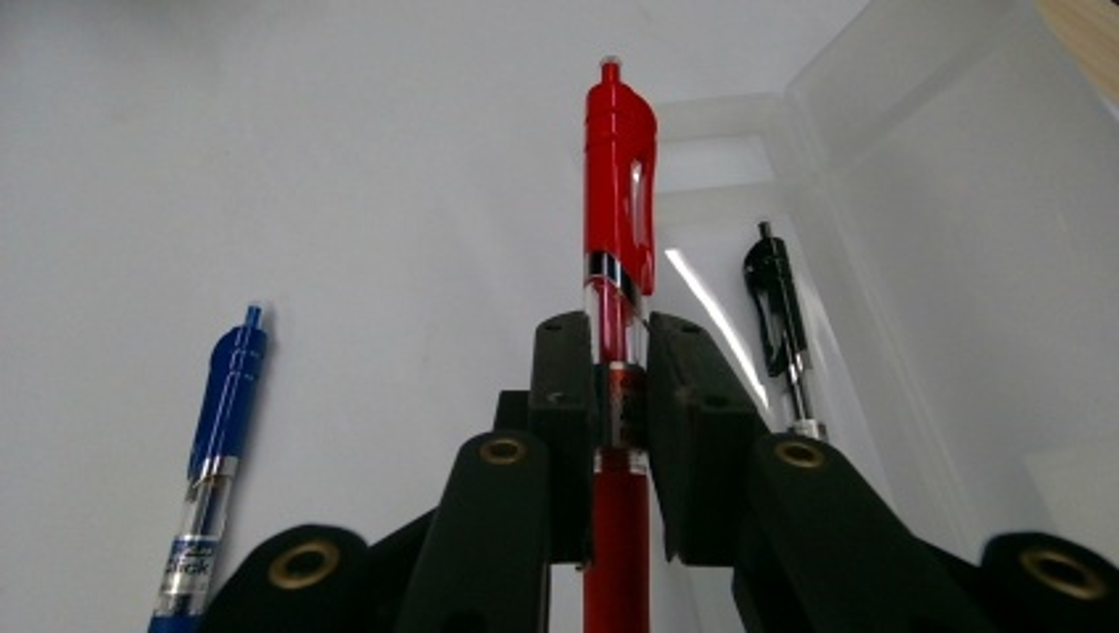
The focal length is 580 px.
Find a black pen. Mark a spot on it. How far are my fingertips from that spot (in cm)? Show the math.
Where the fingertips would meet: at (604, 349), depth ≈ 11.2 cm
Black pen: at (777, 317), depth ≈ 19.3 cm
Ahead = object depth - fingertip depth = 19.3 - 11.2 = 8.1 cm
Right of the fingertips ≈ 6.5 cm
Down from the fingertips ≈ -0.6 cm
Total distance = √(ahead² + right² + down²) = √(8.1² + 6.5² + (-0.6)²) = 10.4 cm
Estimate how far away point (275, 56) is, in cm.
25.8
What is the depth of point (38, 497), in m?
0.18
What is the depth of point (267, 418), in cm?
18.7
